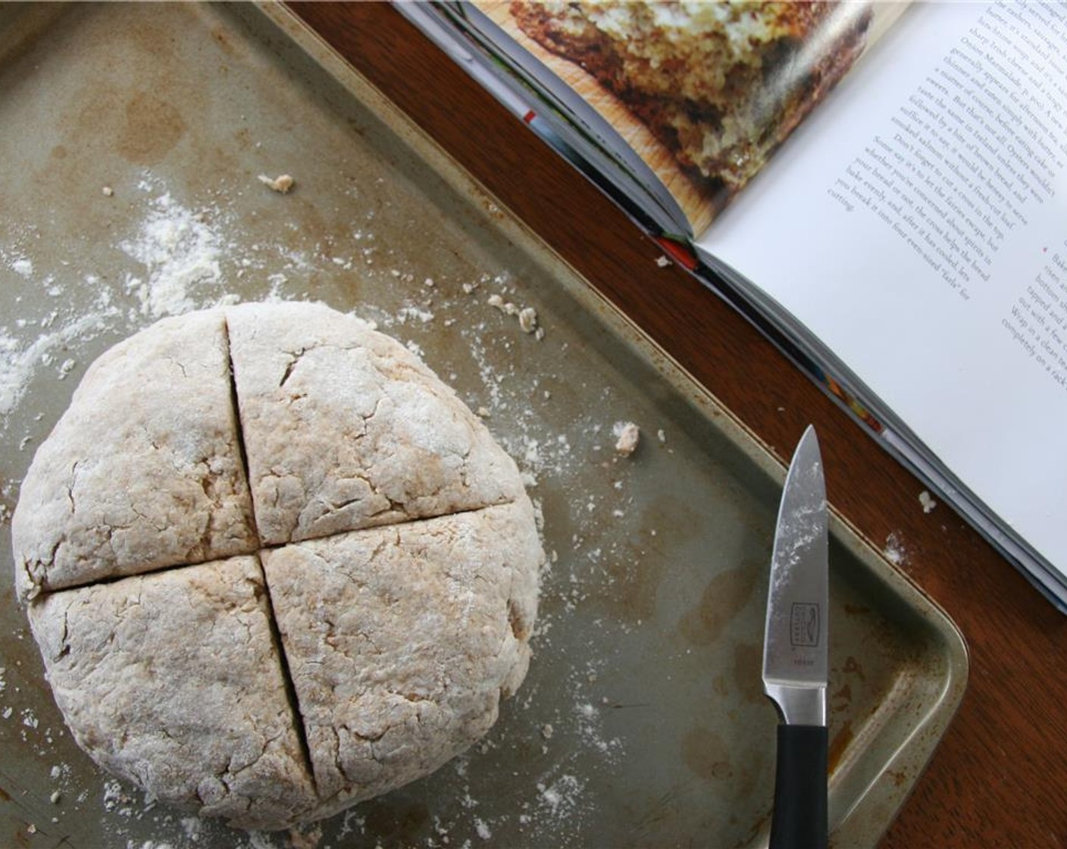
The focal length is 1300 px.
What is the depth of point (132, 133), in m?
0.535
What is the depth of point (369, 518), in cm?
44.8
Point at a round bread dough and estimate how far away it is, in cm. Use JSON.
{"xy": [272, 564], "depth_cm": 44.1}
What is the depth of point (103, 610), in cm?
43.8
